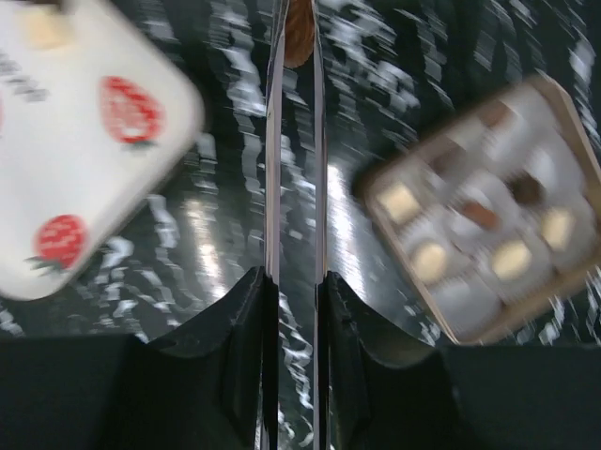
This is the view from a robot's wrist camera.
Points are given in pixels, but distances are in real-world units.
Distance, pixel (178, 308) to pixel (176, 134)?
169 mm

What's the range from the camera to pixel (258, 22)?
317 mm

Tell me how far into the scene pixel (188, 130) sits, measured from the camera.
320 mm

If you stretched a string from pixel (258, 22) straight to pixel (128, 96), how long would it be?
130 mm

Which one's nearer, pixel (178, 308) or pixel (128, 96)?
Pixel (128, 96)

